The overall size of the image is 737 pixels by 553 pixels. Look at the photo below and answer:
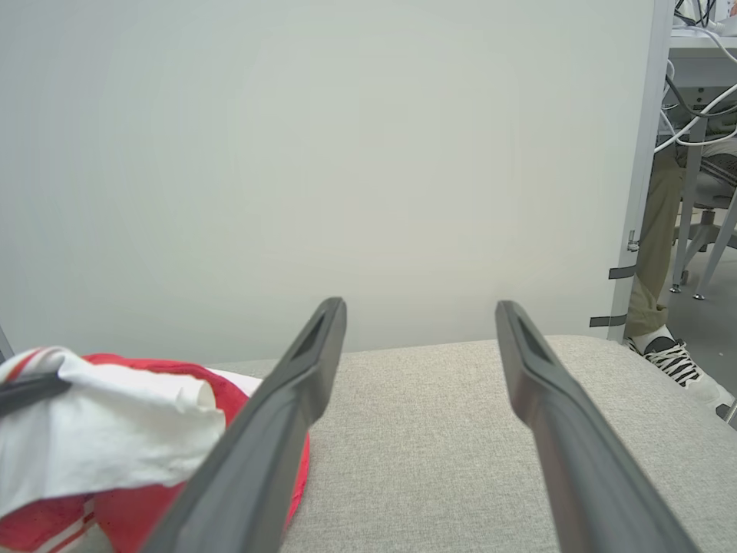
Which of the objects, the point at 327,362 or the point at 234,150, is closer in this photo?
the point at 327,362

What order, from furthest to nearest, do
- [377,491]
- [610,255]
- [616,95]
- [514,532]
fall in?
1. [610,255]
2. [616,95]
3. [377,491]
4. [514,532]

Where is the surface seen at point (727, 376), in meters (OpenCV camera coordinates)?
(0.975, 0.275, 0.908)

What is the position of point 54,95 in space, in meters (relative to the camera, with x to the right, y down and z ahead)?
(-0.482, -0.278, 0.605)

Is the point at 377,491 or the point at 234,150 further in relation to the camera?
the point at 234,150

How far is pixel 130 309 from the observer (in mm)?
736

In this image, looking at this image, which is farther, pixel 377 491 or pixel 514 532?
pixel 377 491

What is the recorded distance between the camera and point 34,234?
27.58 inches

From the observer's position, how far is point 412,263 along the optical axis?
639 millimetres

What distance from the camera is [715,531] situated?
0.219 metres

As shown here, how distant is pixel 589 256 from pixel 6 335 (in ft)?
3.675

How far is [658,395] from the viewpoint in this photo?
0.358 m

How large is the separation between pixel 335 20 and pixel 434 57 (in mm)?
144

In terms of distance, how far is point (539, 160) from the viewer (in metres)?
0.554

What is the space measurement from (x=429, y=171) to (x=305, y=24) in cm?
26.7

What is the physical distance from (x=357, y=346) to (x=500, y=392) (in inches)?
14.46

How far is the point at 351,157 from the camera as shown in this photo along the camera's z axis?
0.587m

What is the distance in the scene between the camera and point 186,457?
21.2cm

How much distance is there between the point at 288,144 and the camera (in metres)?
0.590

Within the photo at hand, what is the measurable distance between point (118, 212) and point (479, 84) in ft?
2.026

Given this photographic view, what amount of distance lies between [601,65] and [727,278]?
1.581 m

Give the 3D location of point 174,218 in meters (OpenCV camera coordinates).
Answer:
(-0.321, -0.097, 0.659)

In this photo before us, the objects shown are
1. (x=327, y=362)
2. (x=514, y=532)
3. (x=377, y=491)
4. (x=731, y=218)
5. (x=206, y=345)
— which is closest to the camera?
(x=327, y=362)
